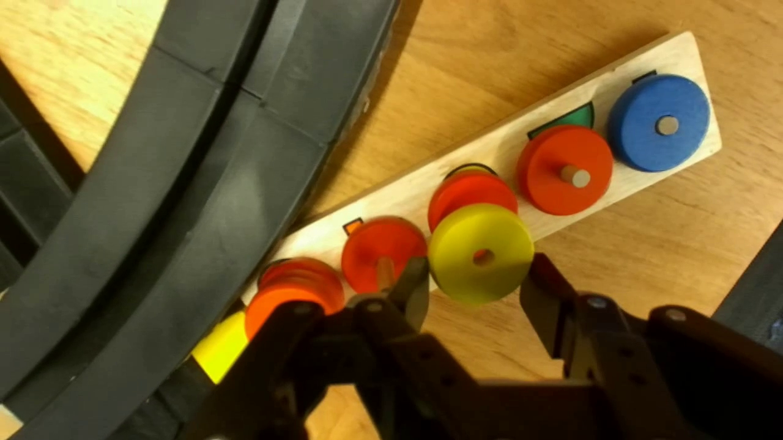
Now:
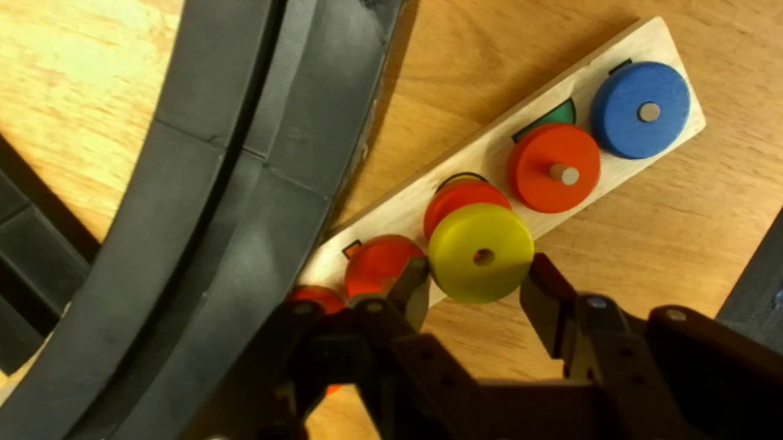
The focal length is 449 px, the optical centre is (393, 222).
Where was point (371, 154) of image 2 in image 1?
[374, 112]
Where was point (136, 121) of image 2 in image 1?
[136, 55]
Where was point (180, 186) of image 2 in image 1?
[172, 117]
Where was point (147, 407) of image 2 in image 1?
[121, 345]
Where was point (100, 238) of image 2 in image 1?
[87, 169]
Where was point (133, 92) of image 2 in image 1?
[135, 24]
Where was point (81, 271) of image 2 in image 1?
[65, 201]
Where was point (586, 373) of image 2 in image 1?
on the gripper
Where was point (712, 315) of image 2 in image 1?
[709, 314]
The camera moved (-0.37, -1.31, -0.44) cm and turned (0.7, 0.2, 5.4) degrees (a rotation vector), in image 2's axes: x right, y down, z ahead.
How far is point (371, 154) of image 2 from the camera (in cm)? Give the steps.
Match in image 1: (374, 112)
Lens distortion: small
With the camera's turn undone = (374, 112) rotated by (-0.7, -0.2, -5.4) degrees = (363, 120)
Shift in y = 120 - 154 = -34 px
Pixels from centre = 120 - 222 = -102 px
Depth = (focal length * move down - pixels from centre * move ahead) / shift = (449 * (-1.31) - (-102) * (-0.44)) / (-34) = (-588.19 - 44.88) / (-34) = -633.07 / (-34) = 18.6 cm
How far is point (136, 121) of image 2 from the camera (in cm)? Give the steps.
Match in image 1: (136, 55)
Lens distortion: small
With the camera's turn undone = (136, 55) rotated by (-0.7, -0.2, -5.4) degrees = (121, 86)
Shift in y = 86 - 121 = -35 px
Pixels from centre = 86 - 222 = -136 px
Depth = (focal length * move down - pixels from centre * move ahead) / shift = (449 * (-1.31) - (-136) * (-0.44)) / (-35) = (-588.19 - 59.84) / (-35) = -648.03 / (-35) = 18.5 cm
